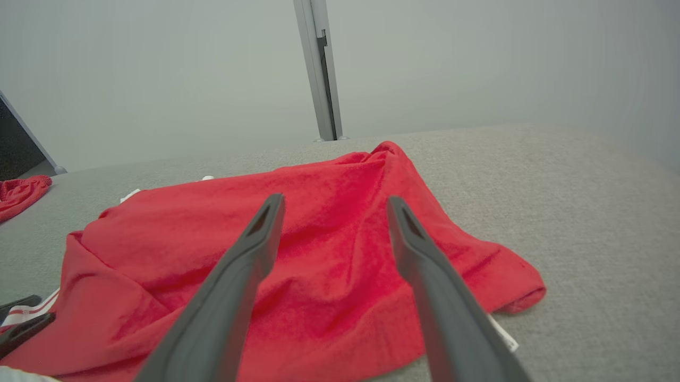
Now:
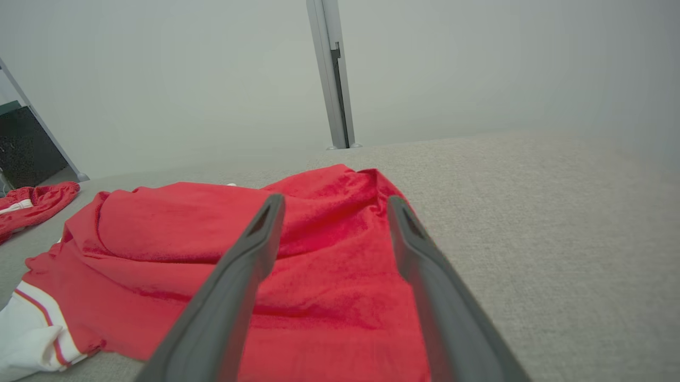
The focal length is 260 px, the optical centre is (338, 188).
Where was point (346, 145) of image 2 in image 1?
[333, 137]
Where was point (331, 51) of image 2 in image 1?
[317, 39]
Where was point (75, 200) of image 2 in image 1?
[46, 195]
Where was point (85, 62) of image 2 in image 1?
[58, 49]
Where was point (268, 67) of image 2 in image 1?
[251, 55]
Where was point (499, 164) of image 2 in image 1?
[486, 157]
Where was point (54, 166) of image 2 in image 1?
[33, 159]
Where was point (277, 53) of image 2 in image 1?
[261, 41]
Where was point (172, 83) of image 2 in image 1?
[151, 71]
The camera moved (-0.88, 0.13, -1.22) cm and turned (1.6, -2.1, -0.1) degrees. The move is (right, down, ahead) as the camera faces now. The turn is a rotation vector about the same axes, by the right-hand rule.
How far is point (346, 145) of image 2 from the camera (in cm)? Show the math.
Same point in image 1: (333, 137)
Lens distortion: small
Corrected for the turn = (333, 137) rotated by (-1.6, 2.1, 0.1) degrees = (343, 145)
Shift in x = 343 - 346 = -3 px, too small to triangulate
Depth by eye ≈ 75.1 cm
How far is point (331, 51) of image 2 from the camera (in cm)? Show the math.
Same point in image 1: (317, 39)
Lens distortion: small
Corrected for the turn = (317, 39) rotated by (-1.6, 2.1, 0.1) degrees = (327, 49)
Shift in x = 327 - 331 = -4 px, too small to triangulate
Depth by eye ≈ 61.5 cm
